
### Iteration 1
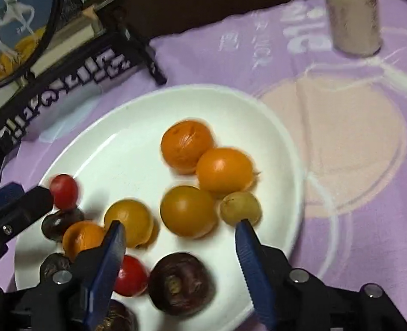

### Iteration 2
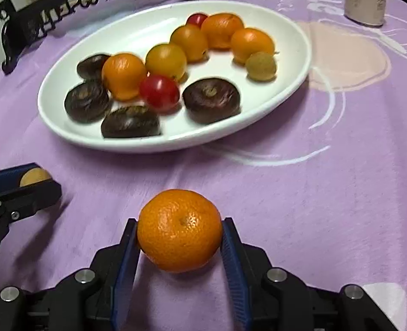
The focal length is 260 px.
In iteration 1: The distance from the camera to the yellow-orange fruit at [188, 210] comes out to 15.9 centimeters.
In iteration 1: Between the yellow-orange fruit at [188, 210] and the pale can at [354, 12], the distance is 25.4 centimeters.
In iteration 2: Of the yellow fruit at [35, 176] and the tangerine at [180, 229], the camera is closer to the tangerine.
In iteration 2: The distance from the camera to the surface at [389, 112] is 17.2 centimeters.
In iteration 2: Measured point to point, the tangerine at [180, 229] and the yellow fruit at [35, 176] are 11.2 centimeters apart.
